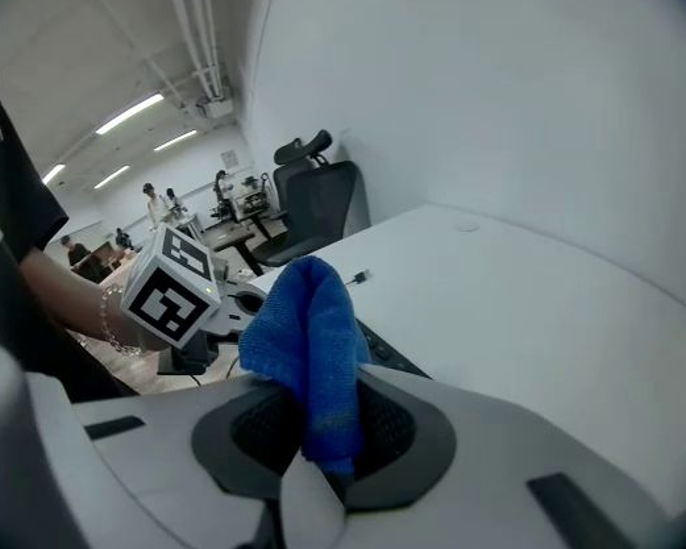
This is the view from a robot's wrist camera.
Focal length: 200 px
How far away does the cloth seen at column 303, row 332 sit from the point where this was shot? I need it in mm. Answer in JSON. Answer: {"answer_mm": 97}
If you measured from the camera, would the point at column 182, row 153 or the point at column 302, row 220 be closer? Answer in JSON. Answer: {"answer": "point at column 302, row 220"}
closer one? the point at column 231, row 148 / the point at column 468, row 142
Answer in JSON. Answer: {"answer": "point at column 468, row 142"}
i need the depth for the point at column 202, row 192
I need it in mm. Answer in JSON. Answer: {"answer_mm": 3757}
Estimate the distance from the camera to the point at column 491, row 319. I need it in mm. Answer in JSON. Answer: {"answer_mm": 224}
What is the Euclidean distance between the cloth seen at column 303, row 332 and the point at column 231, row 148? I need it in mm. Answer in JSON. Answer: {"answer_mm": 5195}
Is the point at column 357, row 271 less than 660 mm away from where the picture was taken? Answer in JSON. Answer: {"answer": true}
